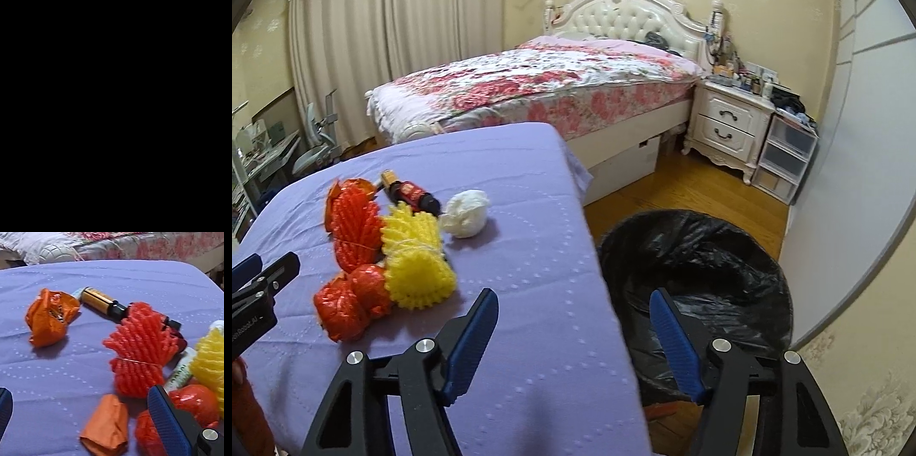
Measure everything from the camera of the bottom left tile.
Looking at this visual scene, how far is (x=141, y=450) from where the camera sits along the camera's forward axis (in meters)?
0.164

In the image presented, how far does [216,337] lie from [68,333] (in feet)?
0.553

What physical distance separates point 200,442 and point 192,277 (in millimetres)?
384

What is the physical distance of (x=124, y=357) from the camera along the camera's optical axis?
0.181 metres

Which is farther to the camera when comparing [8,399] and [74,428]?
[74,428]

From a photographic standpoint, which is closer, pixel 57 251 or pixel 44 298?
pixel 44 298

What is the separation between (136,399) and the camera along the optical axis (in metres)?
0.201

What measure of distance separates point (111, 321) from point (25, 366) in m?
0.123

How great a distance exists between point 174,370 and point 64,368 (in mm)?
113

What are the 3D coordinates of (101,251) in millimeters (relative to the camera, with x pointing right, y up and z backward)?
(-25, 275, -619)

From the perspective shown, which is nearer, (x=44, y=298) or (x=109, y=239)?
(x=44, y=298)

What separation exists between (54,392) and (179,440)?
0.479 feet

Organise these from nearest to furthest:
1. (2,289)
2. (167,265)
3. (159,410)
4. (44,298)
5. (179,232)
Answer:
1. (159,410)
2. (44,298)
3. (2,289)
4. (167,265)
5. (179,232)

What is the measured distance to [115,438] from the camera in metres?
0.157

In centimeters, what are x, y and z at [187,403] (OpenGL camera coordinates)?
(5.9, -4.5, -15.8)

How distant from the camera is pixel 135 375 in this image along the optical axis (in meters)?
0.175

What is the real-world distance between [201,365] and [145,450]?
0.086 meters

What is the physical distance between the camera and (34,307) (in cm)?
23.4

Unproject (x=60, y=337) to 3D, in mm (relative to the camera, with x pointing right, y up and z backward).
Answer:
(-59, 7, -246)

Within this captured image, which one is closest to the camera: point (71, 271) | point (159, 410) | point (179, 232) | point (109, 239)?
point (159, 410)

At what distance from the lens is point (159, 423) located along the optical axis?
10.1 centimetres

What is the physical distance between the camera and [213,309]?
0.317 meters

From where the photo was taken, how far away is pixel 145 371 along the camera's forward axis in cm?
17.2
